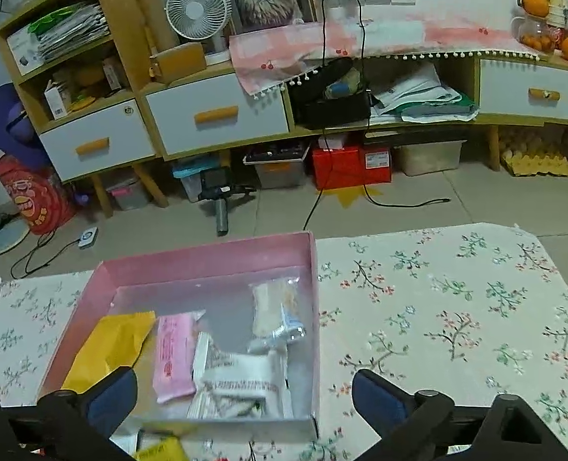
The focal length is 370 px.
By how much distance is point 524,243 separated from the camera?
1.214 ft

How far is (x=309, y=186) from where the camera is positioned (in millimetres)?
1143

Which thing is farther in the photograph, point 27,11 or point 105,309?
point 27,11

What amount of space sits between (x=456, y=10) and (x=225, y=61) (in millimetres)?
784

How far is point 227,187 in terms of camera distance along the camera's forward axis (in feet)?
3.28

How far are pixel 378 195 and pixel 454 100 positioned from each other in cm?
36.0

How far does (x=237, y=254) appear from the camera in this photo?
1.285 ft

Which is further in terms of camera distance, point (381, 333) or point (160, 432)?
point (381, 333)

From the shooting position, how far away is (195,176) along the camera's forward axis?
3.668 feet

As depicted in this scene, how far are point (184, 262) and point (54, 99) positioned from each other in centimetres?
92.1

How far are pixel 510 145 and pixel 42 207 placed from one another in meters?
1.69

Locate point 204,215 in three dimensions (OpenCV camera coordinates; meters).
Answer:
(-0.242, -0.047, 1.120)

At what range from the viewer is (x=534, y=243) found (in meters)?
0.36

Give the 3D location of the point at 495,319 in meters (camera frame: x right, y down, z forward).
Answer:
(0.202, 0.076, 0.303)

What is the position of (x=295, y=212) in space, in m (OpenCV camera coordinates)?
(0.033, -0.052, 1.053)

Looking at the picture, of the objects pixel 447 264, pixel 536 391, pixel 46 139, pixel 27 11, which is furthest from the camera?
pixel 46 139

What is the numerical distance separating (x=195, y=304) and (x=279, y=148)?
0.76 m

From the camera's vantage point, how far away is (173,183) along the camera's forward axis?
1.22 m

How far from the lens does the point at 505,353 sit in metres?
0.27

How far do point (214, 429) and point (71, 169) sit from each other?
1.09m

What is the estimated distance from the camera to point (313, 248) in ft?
1.16

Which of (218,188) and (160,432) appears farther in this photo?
(218,188)

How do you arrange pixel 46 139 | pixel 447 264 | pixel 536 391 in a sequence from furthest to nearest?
pixel 46 139 > pixel 447 264 > pixel 536 391
